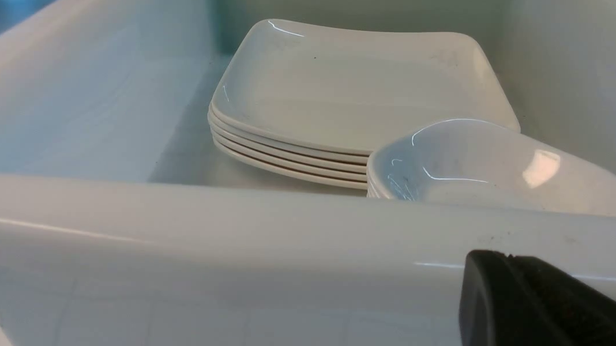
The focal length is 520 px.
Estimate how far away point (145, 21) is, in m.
0.393
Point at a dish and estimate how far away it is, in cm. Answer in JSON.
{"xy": [327, 89], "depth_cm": 47.9}
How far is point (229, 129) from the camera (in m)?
0.369
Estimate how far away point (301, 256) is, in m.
0.127
